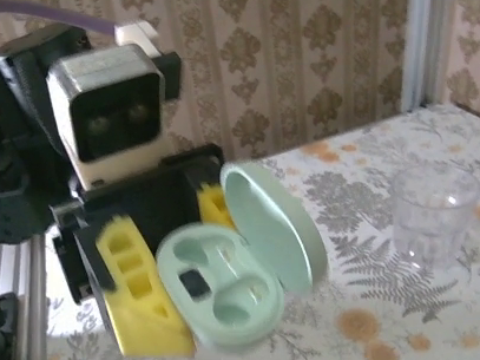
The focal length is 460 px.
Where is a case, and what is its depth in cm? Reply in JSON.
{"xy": [222, 285], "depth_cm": 17.6}
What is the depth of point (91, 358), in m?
0.498
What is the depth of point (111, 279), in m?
0.185
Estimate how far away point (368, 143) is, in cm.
72.9
